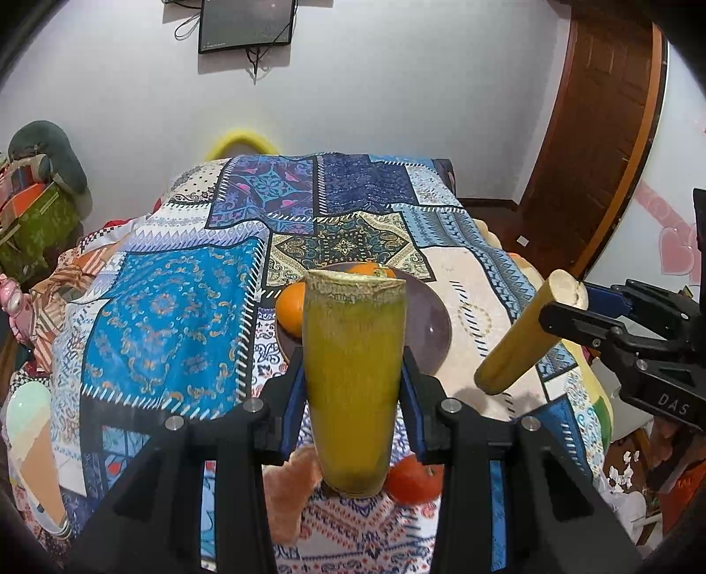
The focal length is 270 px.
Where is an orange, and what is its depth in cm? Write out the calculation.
Pixel: (290, 301)
Opposite edges: (287, 332), (291, 284)
Size in pixels = √((291 − 287)² + (332 − 284)²) = 48 px
Real size ≈ 4.9 cm
Distance from the camera = focal length × real size / size in pixels = 270 × 4.9 / 48 = 27.6 cm
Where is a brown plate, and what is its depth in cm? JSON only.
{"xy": [427, 335], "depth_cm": 29.3}
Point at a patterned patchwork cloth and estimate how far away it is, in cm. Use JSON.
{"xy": [172, 327], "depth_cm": 24.9}
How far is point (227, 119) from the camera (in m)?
0.970
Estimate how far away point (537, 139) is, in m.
1.536
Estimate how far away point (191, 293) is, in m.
0.284
